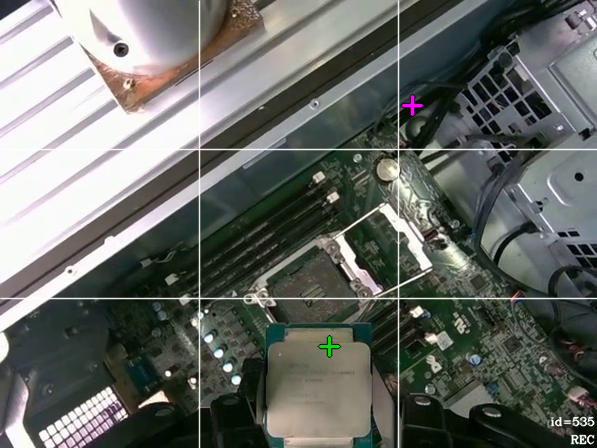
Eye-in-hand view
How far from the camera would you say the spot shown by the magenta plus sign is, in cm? 34
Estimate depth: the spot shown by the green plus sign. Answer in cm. 15
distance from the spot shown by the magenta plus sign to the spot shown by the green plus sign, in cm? 27
